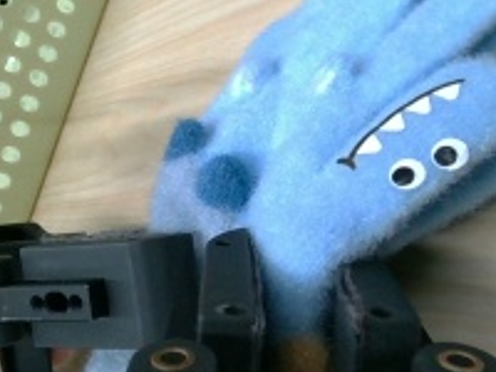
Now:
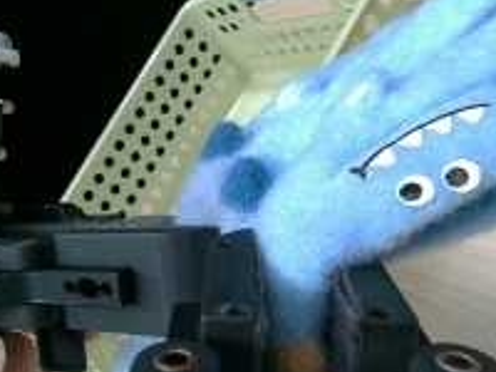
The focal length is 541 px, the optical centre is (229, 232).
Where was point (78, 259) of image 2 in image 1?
moved
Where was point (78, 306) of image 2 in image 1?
moved
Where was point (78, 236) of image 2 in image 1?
moved
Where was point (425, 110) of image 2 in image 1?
moved
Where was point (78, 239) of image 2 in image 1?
moved
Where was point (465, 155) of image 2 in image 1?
moved
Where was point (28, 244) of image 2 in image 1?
moved
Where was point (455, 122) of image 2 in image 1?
moved
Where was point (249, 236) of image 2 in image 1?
moved
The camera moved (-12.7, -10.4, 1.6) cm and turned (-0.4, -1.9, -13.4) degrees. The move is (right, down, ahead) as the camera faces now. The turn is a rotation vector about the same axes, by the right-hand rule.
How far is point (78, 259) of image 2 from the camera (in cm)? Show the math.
In image 1: it moved, so can't triangulate
Depth by eye: about 12.5 cm
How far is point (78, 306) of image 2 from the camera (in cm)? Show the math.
In image 1: it moved, so can't triangulate
Depth by eye: about 12.6 cm
